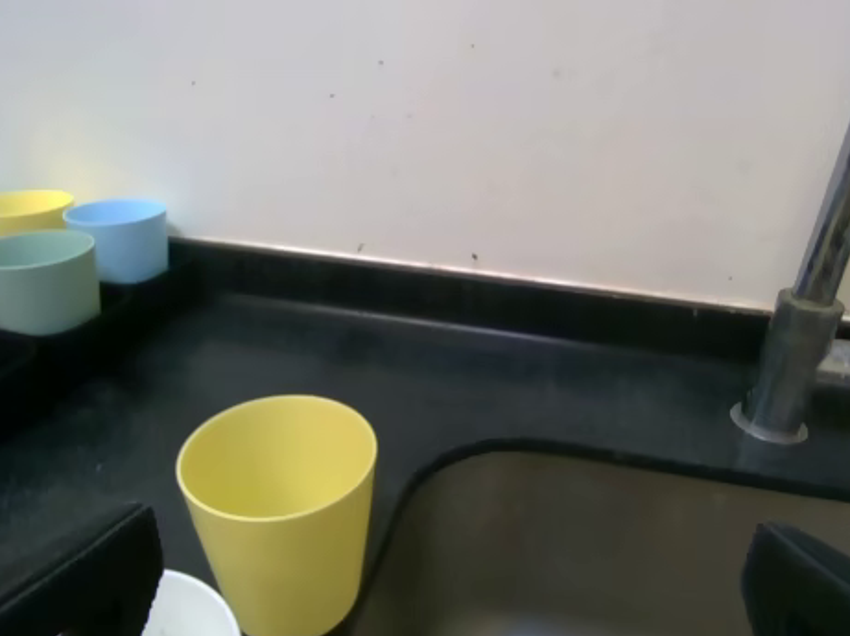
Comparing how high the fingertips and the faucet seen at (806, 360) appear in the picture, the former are lower.
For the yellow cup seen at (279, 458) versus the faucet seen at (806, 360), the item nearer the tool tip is the yellow cup.
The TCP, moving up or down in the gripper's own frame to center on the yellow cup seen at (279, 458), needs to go 3.9 inches down.
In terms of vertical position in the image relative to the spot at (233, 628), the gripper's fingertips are further up.
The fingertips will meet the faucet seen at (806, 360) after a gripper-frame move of 7.8 inches to the right, 4.1 inches down and 9.2 inches forward.
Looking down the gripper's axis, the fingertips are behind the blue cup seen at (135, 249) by 14.2 inches.
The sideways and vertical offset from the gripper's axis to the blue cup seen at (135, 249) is 10.0 inches to the left and 3.4 inches down.
